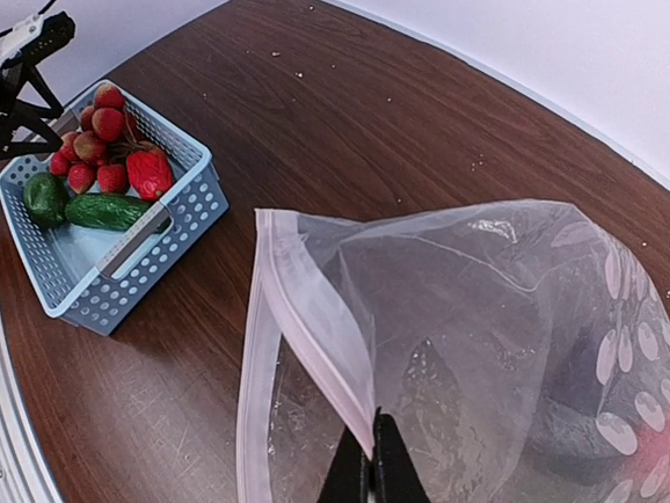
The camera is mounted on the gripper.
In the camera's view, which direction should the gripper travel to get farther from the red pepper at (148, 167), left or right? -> right
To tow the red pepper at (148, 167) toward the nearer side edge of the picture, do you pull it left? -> yes
